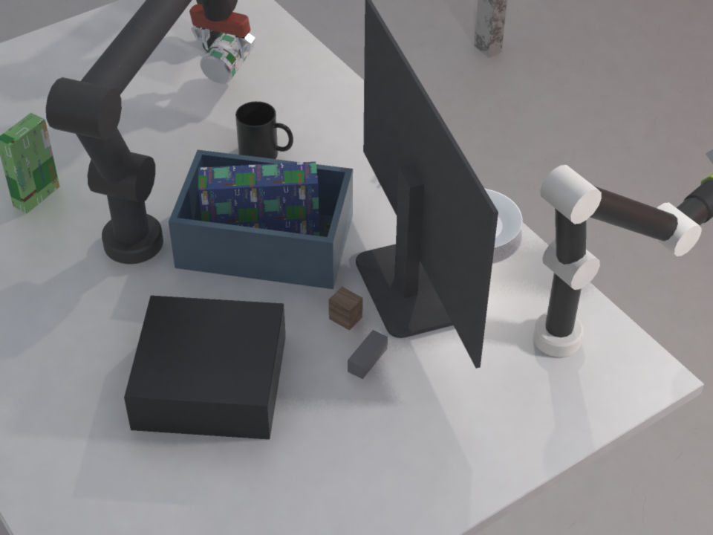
Seen from the camera, the can at (222,59) lies at a depth of 2.63 meters.
The distance from the camera to the monitor at (422,205) is 2.17 meters.
Between the block at (345,308) and the point at (343,88), the nearer to the camera turns out to be the block at (345,308).
